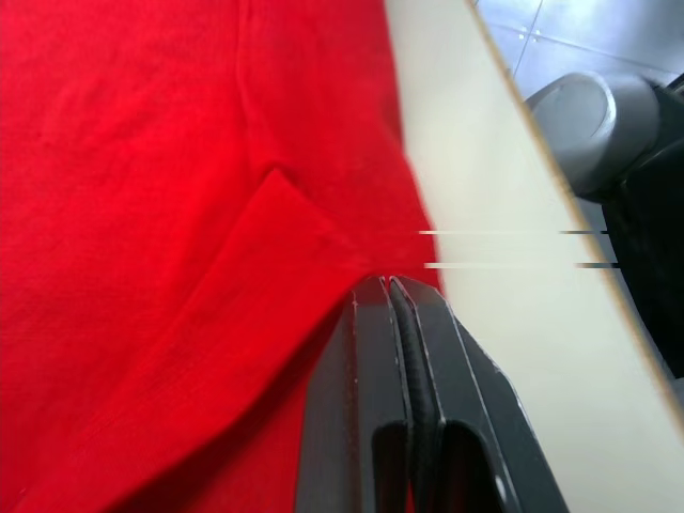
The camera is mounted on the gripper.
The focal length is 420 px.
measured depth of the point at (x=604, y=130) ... 11 in
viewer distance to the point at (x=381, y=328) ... 3 in
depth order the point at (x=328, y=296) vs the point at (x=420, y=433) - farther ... The point at (x=328, y=296)
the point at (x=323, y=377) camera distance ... 3 in
